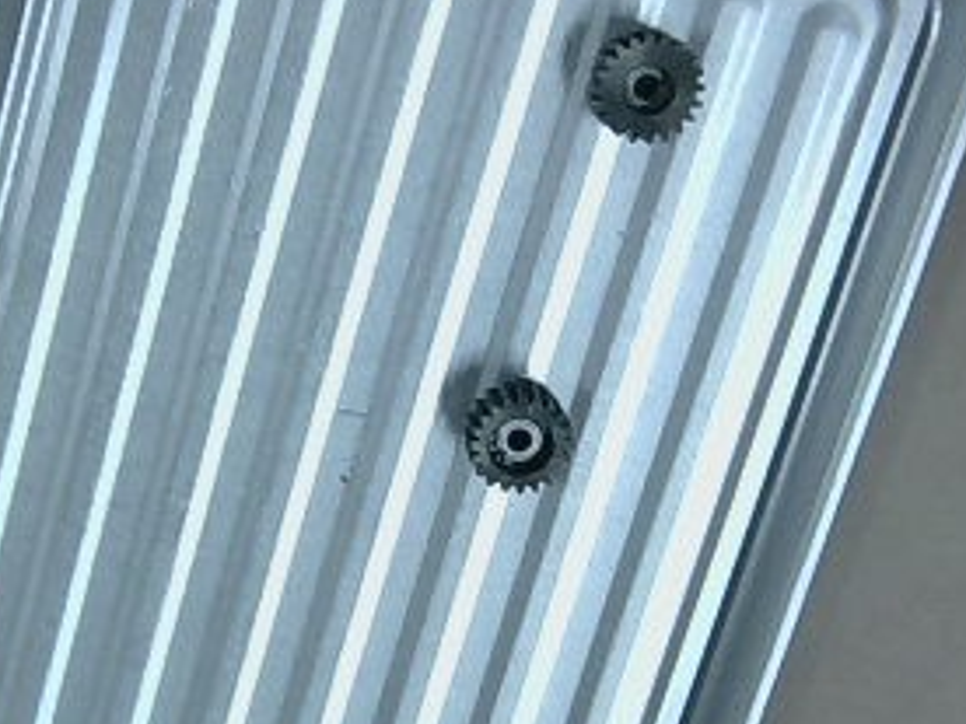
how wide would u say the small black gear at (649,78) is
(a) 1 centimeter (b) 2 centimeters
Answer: b
